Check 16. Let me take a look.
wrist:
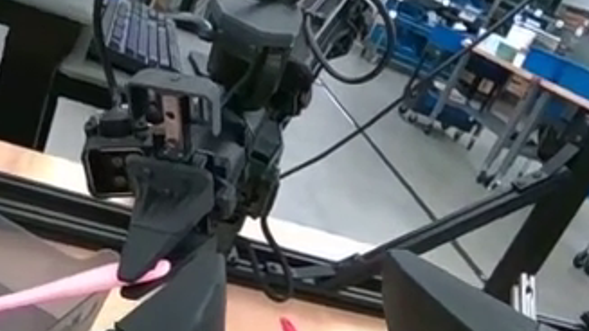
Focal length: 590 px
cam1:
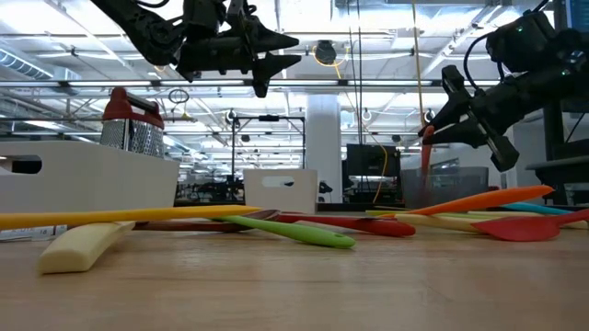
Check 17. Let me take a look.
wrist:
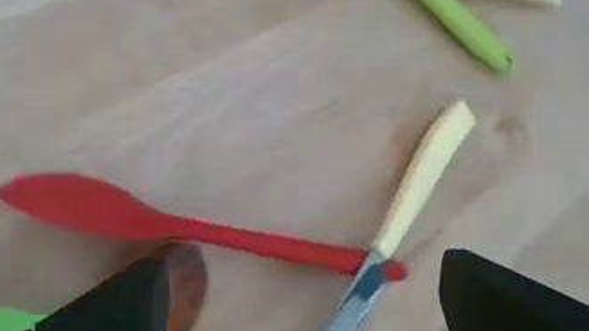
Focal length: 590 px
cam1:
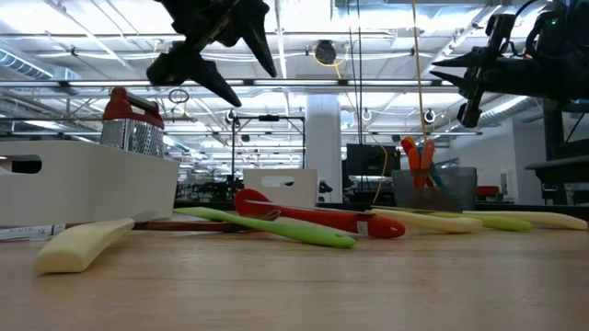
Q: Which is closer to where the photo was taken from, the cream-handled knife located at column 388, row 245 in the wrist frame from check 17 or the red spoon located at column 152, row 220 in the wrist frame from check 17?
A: Of the cream-handled knife located at column 388, row 245 in the wrist frame from check 17 and the red spoon located at column 152, row 220 in the wrist frame from check 17, the lower depth value goes to the red spoon.
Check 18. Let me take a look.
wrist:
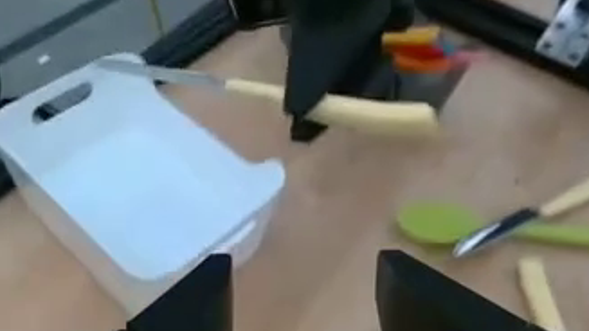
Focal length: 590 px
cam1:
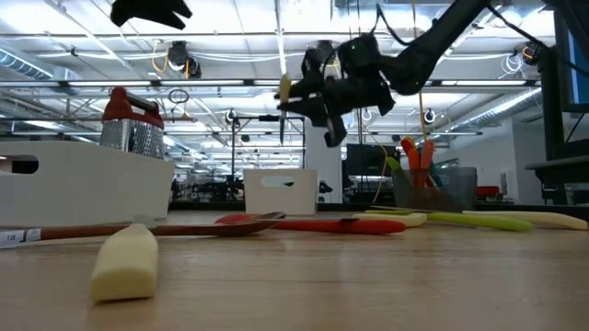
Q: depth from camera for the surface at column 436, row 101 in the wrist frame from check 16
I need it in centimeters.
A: The camera sees the surface at column 436, row 101 in the wrist frame from check 16 at a depth of 604.6 cm.
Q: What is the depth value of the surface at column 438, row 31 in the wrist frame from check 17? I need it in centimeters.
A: Measured from the camera, the surface at column 438, row 31 in the wrist frame from check 17 is 35.2 cm away.
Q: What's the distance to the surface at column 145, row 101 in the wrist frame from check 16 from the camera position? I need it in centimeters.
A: The surface at column 145, row 101 in the wrist frame from check 16 appears at a camera distance of 35.7 cm.
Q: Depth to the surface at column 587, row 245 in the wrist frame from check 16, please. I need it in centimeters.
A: Along the camera's viewing axis, the surface at column 587, row 245 in the wrist frame from check 16 is 424.7 cm out.
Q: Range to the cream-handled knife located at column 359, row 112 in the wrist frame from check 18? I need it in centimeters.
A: In camera coordinates, the cream-handled knife located at column 359, row 112 in the wrist frame from check 18 has a depth of 28.0 cm.
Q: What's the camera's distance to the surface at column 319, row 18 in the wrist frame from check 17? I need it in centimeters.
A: Relative to the camera, the surface at column 319, row 18 in the wrist frame from check 17 sits at a depth of 30.6 cm.
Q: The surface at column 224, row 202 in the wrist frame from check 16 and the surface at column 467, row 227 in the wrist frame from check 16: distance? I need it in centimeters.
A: The direct distance between the surface at column 224, row 202 in the wrist frame from check 16 and the surface at column 467, row 227 in the wrist frame from check 16 works out to 36.6 cm.
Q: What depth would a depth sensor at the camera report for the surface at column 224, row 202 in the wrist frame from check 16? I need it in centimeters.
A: As far as I can tell, the surface at column 224, row 202 in the wrist frame from check 16 is 39.0 cm from the camera.
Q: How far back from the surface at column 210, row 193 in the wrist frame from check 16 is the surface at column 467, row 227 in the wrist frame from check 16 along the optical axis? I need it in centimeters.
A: Depth-wise, the surface at column 467, row 227 in the wrist frame from check 16 exceeds the surface at column 210, row 193 in the wrist frame from check 16 by 29.8 cm.
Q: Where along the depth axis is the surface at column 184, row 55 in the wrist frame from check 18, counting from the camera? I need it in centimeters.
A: The camera is separated from the surface at column 184, row 55 in the wrist frame from check 18 by 60.1 cm.
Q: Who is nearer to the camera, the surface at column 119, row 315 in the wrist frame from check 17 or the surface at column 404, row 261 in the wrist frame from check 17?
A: Looking at the surface at column 119, row 315 in the wrist frame from check 17 and the surface at column 404, row 261 in the wrist frame from check 17, the camera sits closer to the surface at column 119, row 315 in the wrist frame from check 17.
